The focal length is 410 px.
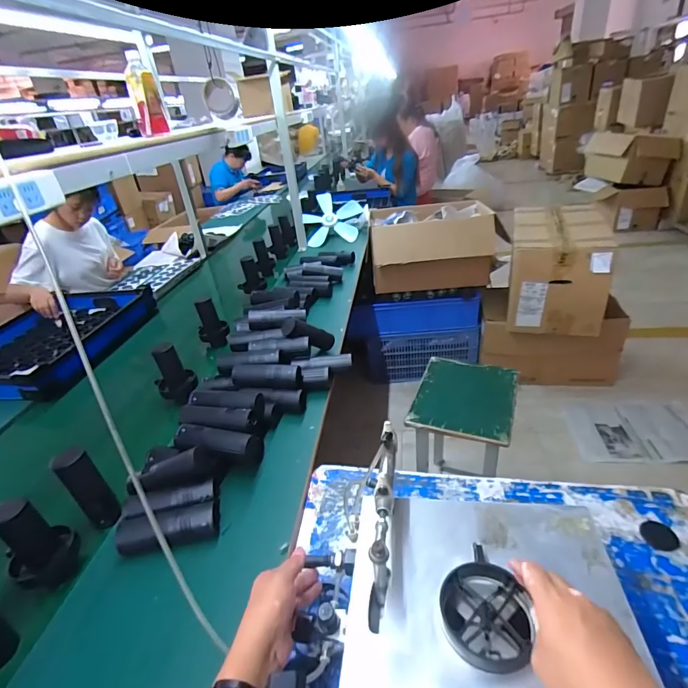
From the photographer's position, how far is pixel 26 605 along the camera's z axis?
642mm

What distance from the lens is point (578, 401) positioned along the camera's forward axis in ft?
6.42

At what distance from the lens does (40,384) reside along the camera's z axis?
1.19 m

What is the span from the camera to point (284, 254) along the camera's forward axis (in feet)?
6.88

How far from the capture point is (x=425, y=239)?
6.132 feet

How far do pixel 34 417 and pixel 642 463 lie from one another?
2.17 metres

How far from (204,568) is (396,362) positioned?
1648 millimetres

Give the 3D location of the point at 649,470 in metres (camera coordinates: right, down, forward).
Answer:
(1.228, 0.509, 1.648)

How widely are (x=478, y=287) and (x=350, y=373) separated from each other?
777mm

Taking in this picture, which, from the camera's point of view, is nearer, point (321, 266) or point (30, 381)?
point (30, 381)

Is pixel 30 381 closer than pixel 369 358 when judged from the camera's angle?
Yes

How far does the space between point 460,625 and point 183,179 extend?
2.23 meters

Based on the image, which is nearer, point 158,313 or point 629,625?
point 629,625

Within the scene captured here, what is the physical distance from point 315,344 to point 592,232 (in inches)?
52.80

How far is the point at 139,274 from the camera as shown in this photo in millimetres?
2074

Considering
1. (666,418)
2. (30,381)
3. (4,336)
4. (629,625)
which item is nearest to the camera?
(629,625)

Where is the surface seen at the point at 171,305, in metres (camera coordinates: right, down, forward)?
(-0.763, -0.169, 1.813)

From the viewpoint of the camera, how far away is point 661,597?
585mm

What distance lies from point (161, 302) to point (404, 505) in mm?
1500

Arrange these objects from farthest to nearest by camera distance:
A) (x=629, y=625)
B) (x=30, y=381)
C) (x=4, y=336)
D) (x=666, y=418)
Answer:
1. (x=666, y=418)
2. (x=4, y=336)
3. (x=30, y=381)
4. (x=629, y=625)

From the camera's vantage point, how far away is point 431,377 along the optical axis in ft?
3.95

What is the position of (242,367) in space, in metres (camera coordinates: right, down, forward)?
(-0.249, 0.058, 1.000)

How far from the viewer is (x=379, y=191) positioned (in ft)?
9.10
